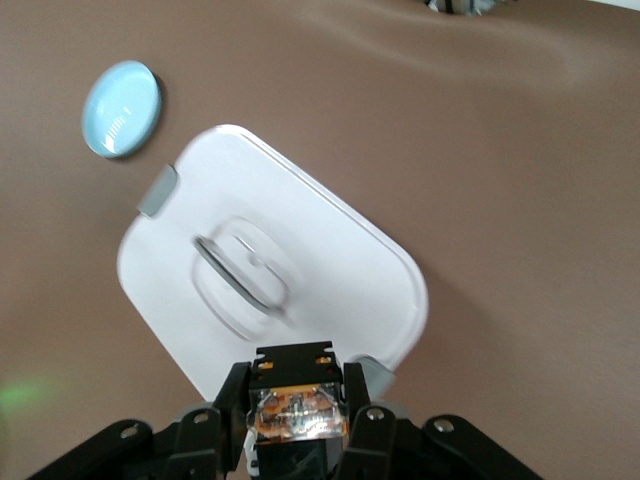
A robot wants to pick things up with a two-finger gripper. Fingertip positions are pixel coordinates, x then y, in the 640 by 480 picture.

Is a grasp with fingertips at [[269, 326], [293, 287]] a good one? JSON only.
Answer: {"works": false, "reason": "off_balance"}

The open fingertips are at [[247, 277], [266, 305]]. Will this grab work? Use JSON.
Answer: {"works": false, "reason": "too_narrow"}

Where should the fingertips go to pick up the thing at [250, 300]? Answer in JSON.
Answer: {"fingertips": [[219, 285], [260, 261]]}

